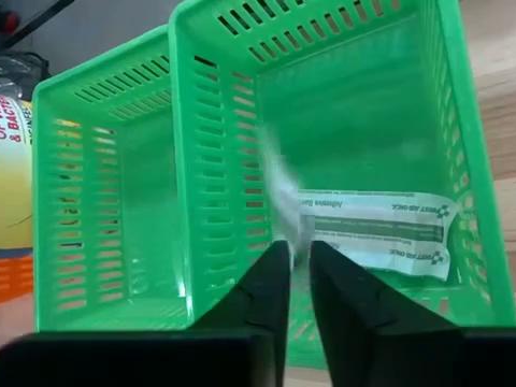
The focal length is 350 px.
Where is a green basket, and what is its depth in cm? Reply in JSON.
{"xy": [335, 73], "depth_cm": 17.6}
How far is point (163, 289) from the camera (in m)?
0.227
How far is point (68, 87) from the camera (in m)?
0.204
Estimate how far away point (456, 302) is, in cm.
13.8
